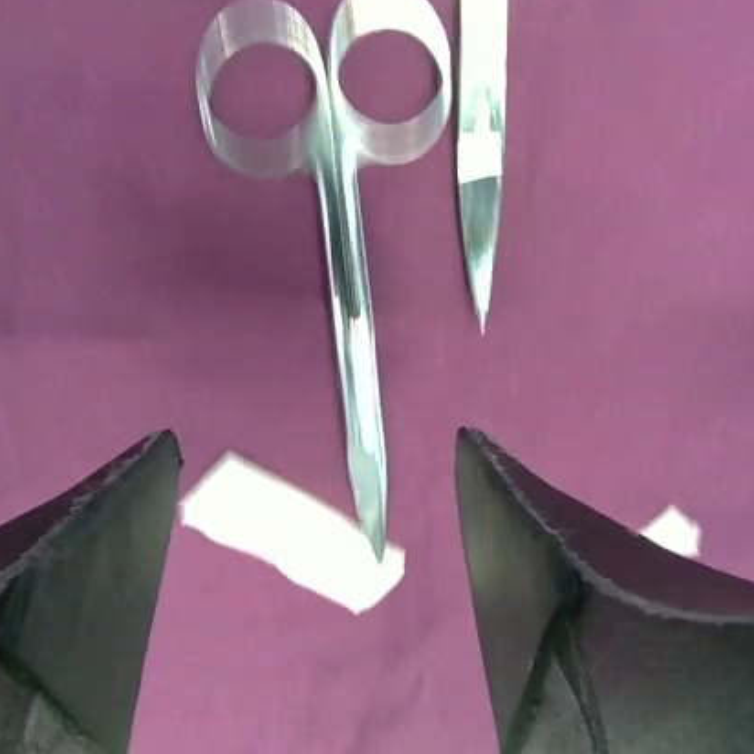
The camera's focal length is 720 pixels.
> Tell me how much farther the gripper must advance to line up with the straight pointed instrument. A rough figure will do.
67 millimeters
> Relative to the hand, does the straight pointed instrument fall on the left or right?
right
